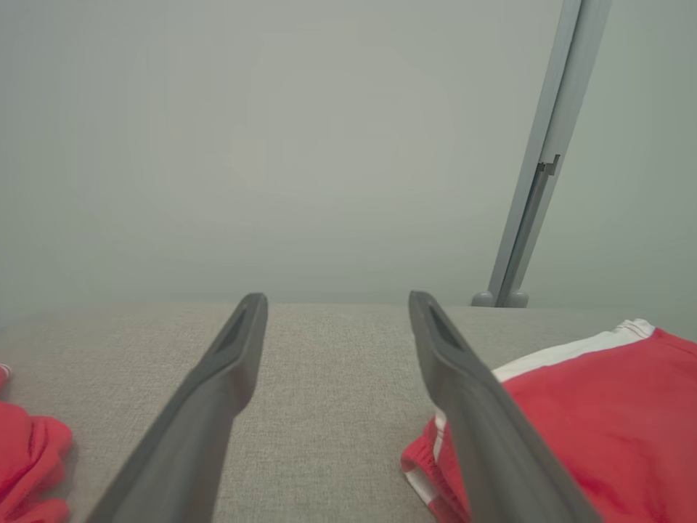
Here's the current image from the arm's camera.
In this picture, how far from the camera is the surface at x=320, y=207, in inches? Roughly 23.9 inches
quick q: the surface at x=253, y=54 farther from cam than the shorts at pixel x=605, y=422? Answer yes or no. Yes
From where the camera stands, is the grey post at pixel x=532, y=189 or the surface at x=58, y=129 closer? The surface at x=58, y=129
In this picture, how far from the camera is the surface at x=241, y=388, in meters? Roughly 0.079 meters
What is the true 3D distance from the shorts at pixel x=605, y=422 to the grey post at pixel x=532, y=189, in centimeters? Roughly 51.3 centimeters
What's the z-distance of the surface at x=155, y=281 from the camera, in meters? Roughly 0.634 meters
